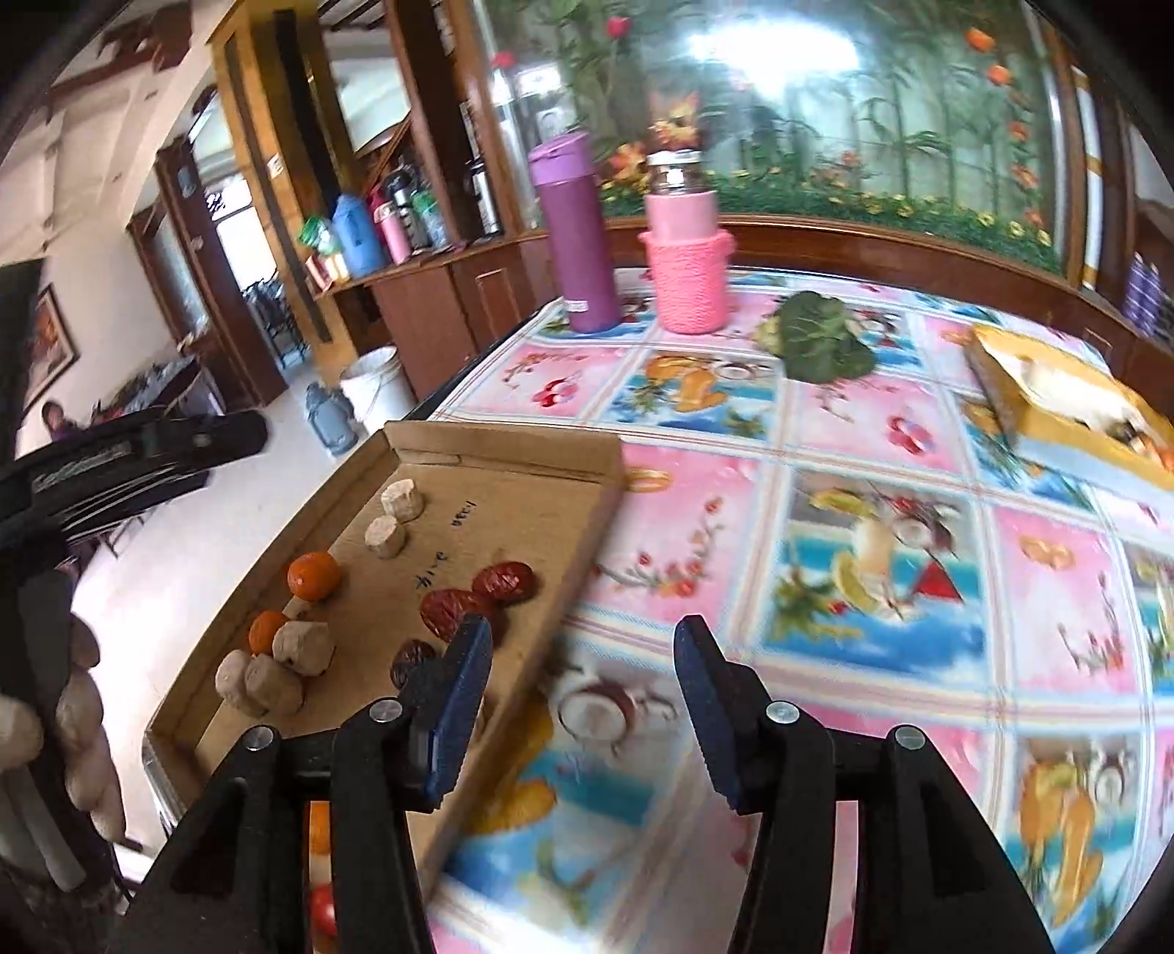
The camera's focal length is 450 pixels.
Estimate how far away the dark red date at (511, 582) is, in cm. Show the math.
Actual span ≈ 3.2 cm
Opposite edges: (472, 582), (536, 582)
Span in the image = 536 − 472 = 64 px
Depth = focal length × actual span ÷ span in the image = 450 × 3.2 ÷ 64 = 22.5 cm
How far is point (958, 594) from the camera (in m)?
0.17
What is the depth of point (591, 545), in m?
0.23
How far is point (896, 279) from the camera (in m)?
0.87
